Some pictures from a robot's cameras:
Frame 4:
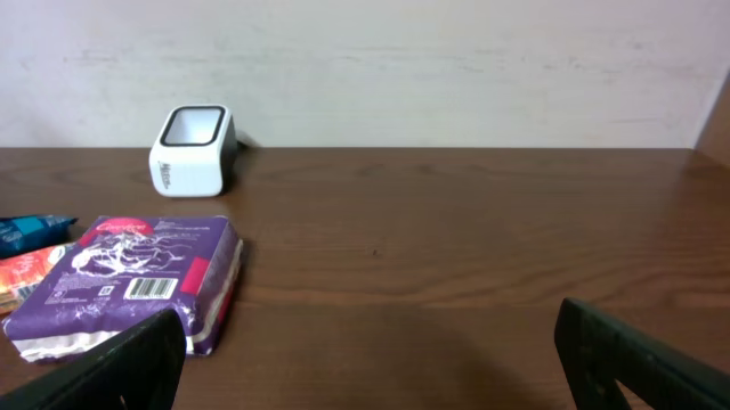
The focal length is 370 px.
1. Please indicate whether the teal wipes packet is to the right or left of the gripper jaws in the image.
left
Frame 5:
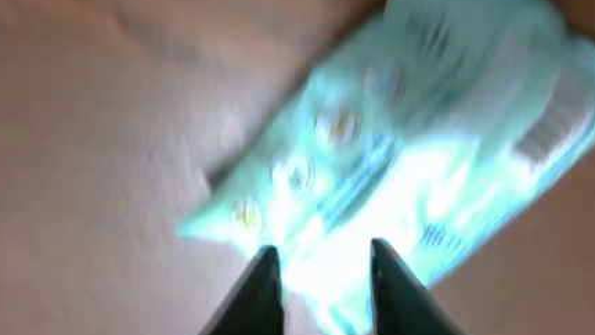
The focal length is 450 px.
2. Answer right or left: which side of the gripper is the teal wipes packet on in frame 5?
right
